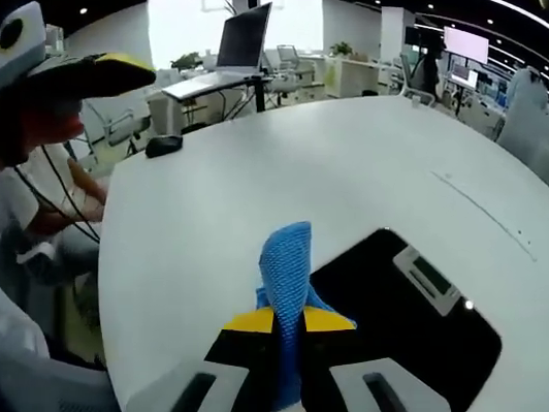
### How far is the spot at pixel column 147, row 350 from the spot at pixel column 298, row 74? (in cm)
433.0 centimeters.

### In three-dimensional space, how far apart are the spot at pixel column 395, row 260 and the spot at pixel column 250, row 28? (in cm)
75.9 centimeters.

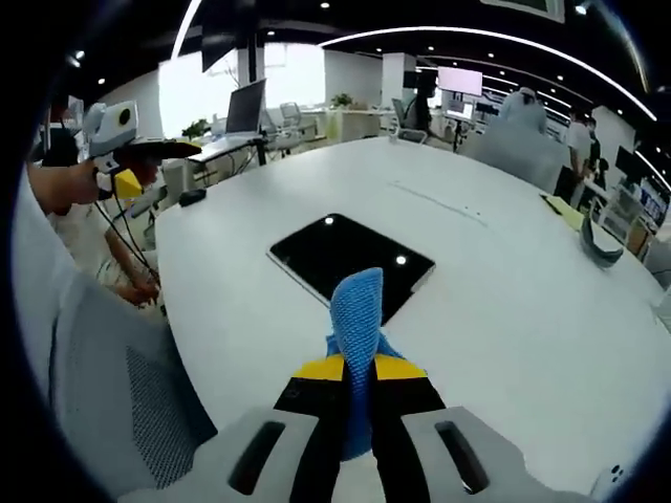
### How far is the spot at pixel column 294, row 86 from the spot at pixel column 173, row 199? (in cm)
369.5 centimeters.

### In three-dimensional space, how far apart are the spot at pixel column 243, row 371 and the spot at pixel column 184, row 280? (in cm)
21.6 centimeters.

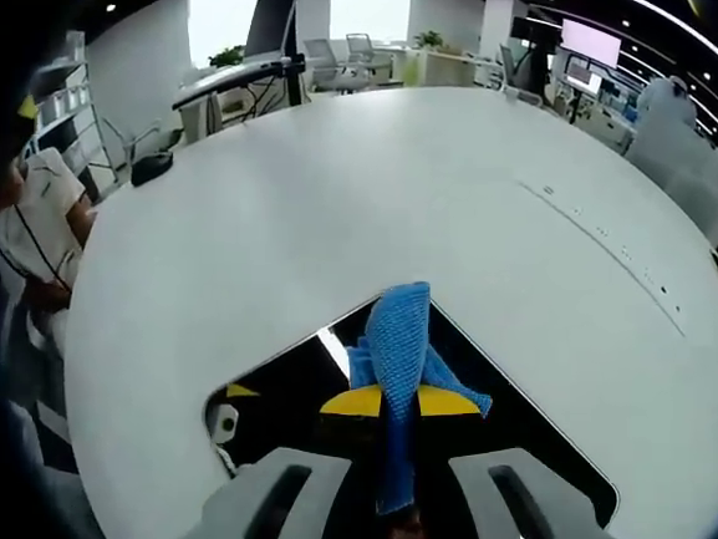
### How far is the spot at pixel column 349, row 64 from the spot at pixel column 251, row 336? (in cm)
390.7 centimeters.

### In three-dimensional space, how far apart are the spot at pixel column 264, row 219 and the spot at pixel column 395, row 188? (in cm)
12.9 centimeters.

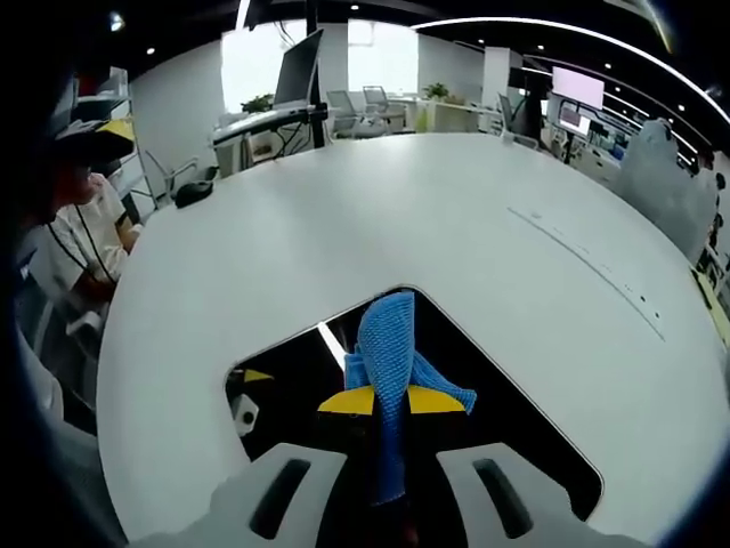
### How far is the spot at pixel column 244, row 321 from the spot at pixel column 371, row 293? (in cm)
10.5 centimeters.

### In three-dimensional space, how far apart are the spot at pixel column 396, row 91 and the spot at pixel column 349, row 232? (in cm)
508.9 centimeters.

